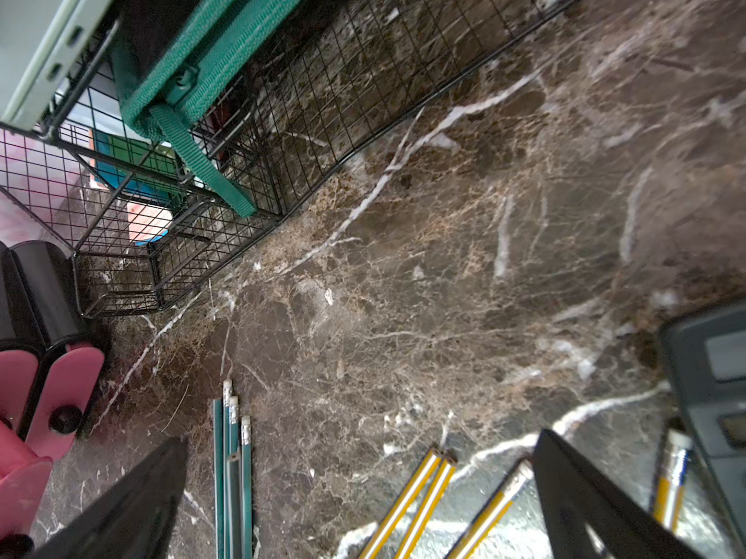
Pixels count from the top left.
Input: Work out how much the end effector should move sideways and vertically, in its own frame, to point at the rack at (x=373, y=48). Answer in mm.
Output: To center the rack at (x=373, y=48) on the tool axis, the gripper moves 15 mm right and 118 mm up.
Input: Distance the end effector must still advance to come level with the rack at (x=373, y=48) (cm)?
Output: Along the tool axis, the rack at (x=373, y=48) sits beyond the tool tip by 20.7 cm.
